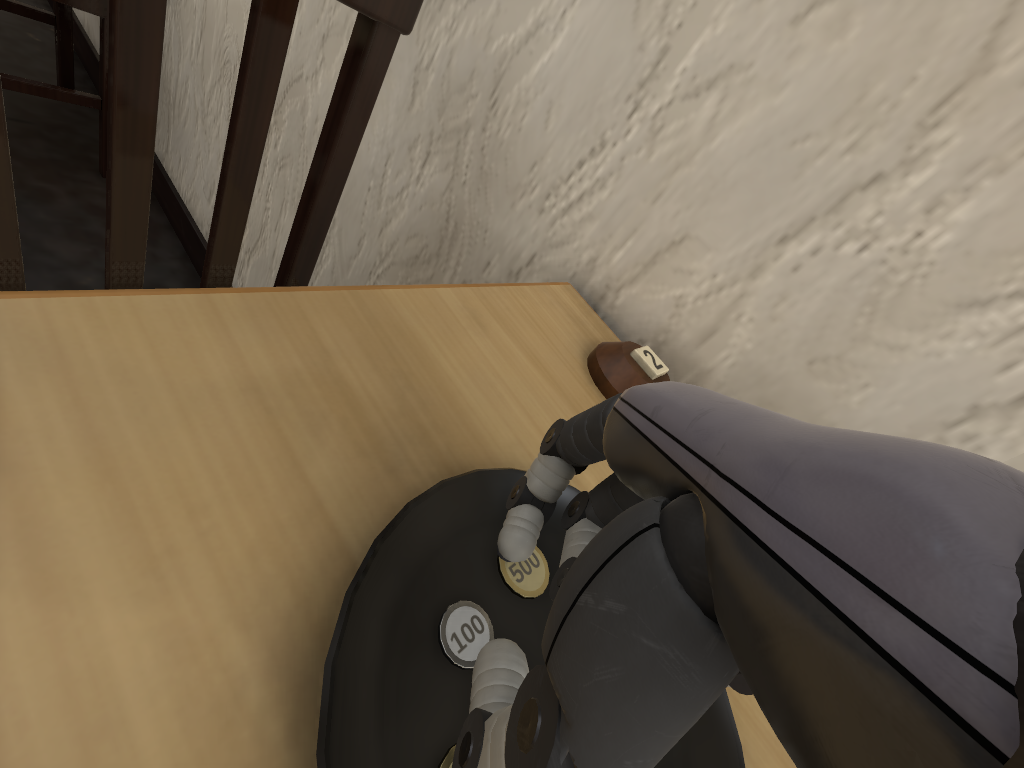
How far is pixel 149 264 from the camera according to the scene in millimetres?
1029

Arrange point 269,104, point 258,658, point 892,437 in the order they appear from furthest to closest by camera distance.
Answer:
point 269,104
point 258,658
point 892,437

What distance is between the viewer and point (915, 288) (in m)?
0.32

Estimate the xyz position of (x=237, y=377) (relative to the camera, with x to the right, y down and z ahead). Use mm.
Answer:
(-116, -3, 190)

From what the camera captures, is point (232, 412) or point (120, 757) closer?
point (120, 757)

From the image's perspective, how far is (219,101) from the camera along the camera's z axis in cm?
88.5

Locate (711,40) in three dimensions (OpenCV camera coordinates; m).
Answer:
(0.162, -0.278, 0.362)

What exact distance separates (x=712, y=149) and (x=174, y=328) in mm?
402

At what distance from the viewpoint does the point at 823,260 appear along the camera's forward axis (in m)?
0.34

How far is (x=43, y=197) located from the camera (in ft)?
3.24

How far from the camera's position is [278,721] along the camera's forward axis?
5.06 inches

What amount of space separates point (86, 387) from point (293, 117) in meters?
0.76

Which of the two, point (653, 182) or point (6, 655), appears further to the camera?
point (653, 182)

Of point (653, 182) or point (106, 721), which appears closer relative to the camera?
point (106, 721)

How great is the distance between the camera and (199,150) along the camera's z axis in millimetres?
982

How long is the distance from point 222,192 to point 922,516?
554 millimetres

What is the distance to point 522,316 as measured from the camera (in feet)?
1.19

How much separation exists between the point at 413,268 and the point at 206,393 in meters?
0.48

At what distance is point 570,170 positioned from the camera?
457mm

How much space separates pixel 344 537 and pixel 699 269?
36.3cm

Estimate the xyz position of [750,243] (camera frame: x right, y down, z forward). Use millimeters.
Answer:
(198, -117, 371)

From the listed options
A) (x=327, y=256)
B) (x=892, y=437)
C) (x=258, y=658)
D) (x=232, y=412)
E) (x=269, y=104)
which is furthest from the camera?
(x=327, y=256)

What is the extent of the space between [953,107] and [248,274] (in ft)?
3.51
